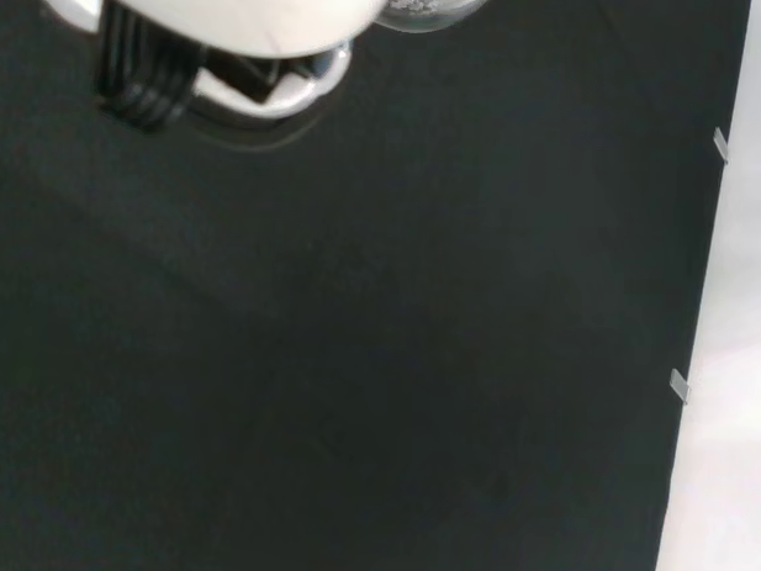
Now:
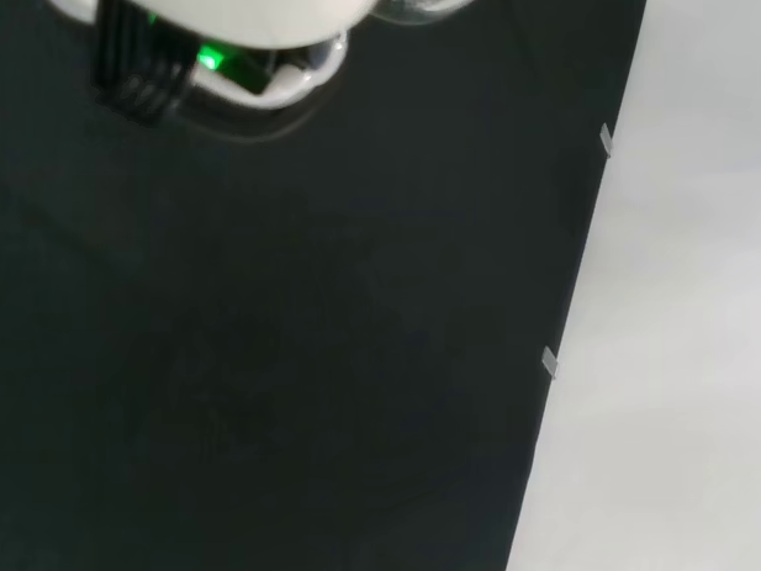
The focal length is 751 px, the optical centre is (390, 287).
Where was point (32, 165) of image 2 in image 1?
[128, 204]
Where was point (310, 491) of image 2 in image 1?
[426, 528]
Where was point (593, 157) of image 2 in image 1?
[709, 163]
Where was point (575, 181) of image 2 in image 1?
[691, 191]
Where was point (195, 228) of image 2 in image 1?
[290, 258]
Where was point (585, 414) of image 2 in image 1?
[725, 441]
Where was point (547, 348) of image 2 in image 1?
[675, 371]
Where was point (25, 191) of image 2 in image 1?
[122, 229]
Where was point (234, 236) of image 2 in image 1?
[330, 264]
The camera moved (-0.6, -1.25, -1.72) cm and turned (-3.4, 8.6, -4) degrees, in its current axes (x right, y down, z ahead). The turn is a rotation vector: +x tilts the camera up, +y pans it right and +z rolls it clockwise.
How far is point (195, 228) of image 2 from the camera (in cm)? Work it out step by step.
In image 1: (290, 258)
Lens distortion: small
Corrected for the turn = (290, 258) rotated by (3.4, -8.6, 4) degrees = (175, 200)
Disparity in y = 200 - 228 = -28 px
Pixels from centre = 200 - 287 = -87 px
Depth = (focal length · move down - pixels from centre · move ahead) / disparity = (751 · (-1.25) - (-87) · (-1.72)) / (-28) = (-938.75 - 149.64) / (-28) = -1088.39 / (-28) = 38.9 cm
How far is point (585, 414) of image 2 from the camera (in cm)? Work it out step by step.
In image 1: (725, 441)
Lens distortion: small
Corrected for the turn = (725, 441) rotated by (3.4, -8.6, 4) degrees = (586, 406)
Disparity in y = 406 - 414 = -8 px, too small to triangulate
Depth ≈ 78.2 cm
